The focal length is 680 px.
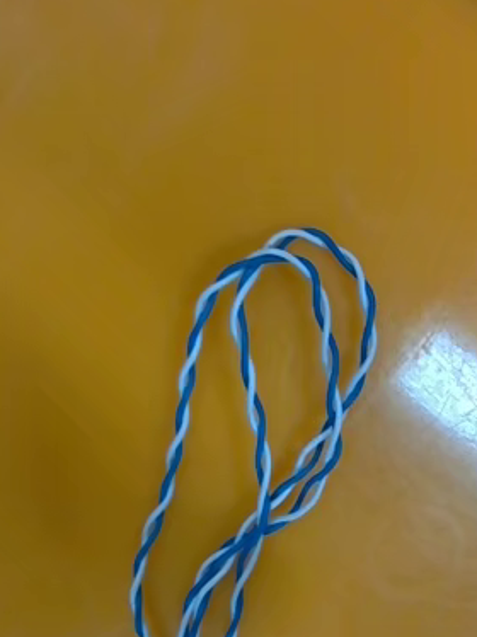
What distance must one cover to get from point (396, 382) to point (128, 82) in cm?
6.8

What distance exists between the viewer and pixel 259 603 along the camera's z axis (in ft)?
0.407

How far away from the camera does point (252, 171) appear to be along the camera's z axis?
0.115 metres

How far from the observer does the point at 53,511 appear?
118 mm

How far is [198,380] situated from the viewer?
118 millimetres

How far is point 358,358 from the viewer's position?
120 mm

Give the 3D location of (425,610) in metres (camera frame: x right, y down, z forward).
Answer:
(0.037, 0.057, 0.128)

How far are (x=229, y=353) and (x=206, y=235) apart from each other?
0.067 ft

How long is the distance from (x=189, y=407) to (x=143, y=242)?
0.030 meters

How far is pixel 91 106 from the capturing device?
0.366 ft

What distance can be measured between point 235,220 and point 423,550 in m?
0.072

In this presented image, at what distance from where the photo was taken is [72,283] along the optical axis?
0.375 feet

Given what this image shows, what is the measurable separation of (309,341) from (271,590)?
4.8 centimetres

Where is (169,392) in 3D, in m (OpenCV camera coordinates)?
(-0.012, 0.013, 0.118)

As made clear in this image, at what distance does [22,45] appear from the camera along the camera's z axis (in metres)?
0.109

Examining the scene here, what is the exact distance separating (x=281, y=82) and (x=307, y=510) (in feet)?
0.241

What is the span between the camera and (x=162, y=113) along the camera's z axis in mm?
113

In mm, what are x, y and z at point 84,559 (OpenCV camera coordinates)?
(-28, 45, 120)
